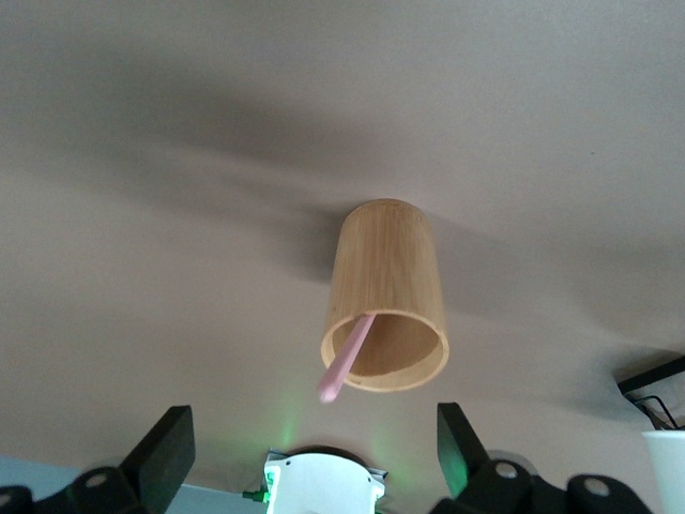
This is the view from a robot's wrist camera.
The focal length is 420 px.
- Does the camera see the spot at pixel x=107, y=396 from a shorter distance than the spot at pixel x=127, y=443?
- yes
- In this picture, how far from the camera is the spot at pixel x=563, y=140, in inches? Tell me briefly.
- That's 11.4 inches.
- Distance of the spot at pixel x=58, y=459 from camera < 10 inches?
- no
- Please give distance of the spot at pixel x=107, y=363 from the spot at pixel x=58, y=459. Answer in inches. Tell me briefly.
- roughly 14.2 inches
